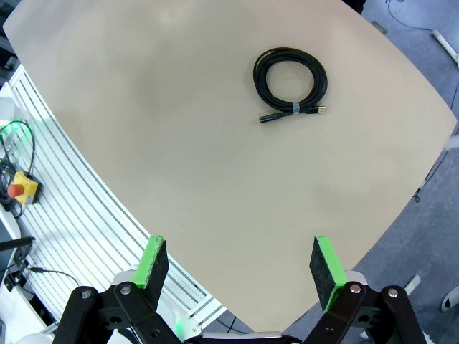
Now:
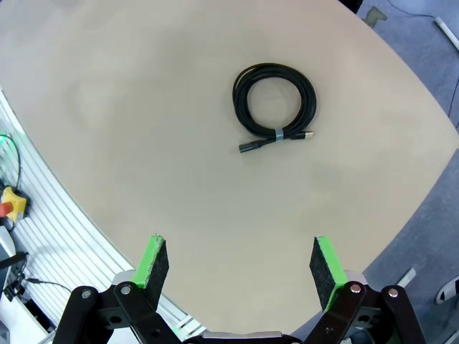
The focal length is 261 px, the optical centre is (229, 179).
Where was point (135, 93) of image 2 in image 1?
[164, 72]
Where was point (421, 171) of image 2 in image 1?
[423, 146]
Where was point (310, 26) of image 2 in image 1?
[319, 20]
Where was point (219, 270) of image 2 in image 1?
[237, 239]
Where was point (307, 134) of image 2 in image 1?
[320, 108]
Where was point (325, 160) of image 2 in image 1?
[336, 132]
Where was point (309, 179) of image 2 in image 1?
[323, 149]
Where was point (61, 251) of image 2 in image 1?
[69, 237]
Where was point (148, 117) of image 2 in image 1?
[174, 93]
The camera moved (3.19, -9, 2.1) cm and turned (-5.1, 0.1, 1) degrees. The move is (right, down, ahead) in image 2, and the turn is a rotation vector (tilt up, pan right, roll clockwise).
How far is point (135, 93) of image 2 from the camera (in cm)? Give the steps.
Match in image 1: (164, 72)
Lens distortion: too large to triangulate
Estimated depth ≈ 40.7 cm
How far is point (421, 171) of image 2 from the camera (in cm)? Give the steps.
Match in image 1: (423, 146)
Lens distortion: too large to triangulate
Estimated depth ≈ 37.1 cm
